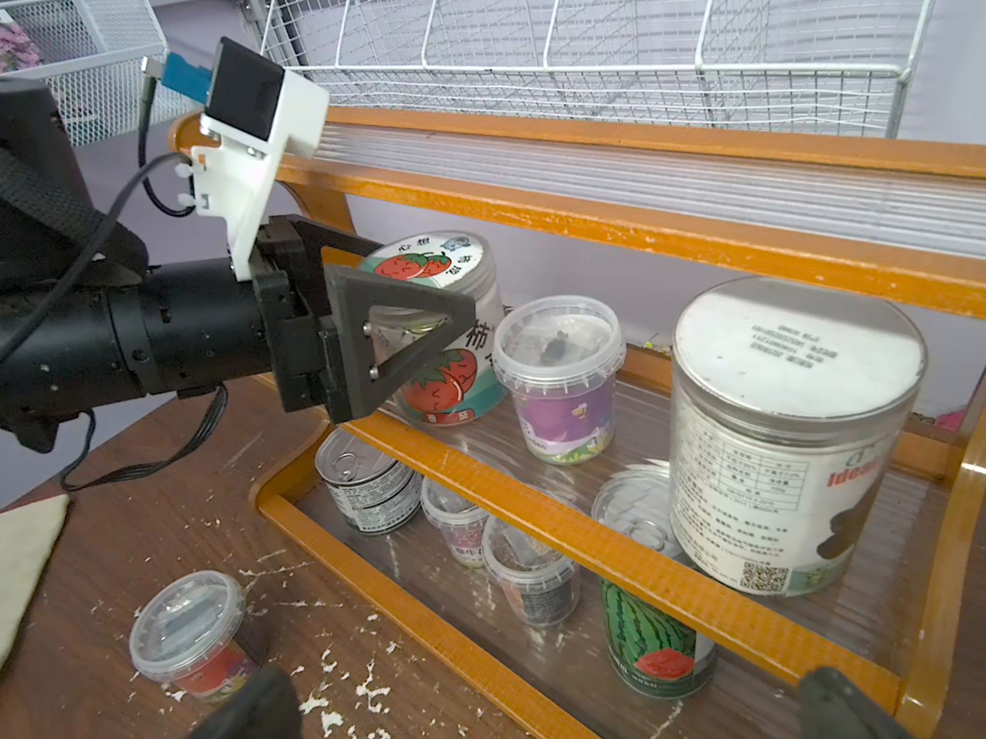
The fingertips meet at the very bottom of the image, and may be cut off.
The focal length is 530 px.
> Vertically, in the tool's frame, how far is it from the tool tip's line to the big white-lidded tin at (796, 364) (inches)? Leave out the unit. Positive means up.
0.6
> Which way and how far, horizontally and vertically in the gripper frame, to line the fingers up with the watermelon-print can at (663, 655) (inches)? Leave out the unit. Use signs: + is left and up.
(-2.6, -6.5)
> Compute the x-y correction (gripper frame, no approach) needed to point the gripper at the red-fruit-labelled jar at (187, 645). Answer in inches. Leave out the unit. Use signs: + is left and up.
(9.4, -8.1)
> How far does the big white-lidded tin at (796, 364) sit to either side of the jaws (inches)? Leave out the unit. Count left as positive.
-3.4
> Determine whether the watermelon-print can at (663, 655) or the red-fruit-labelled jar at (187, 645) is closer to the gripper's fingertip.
watermelon-print can
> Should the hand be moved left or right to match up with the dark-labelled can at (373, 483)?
left
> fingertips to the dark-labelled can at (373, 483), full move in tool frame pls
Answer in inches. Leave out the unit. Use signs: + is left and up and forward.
(5.4, -6.1, 11.2)
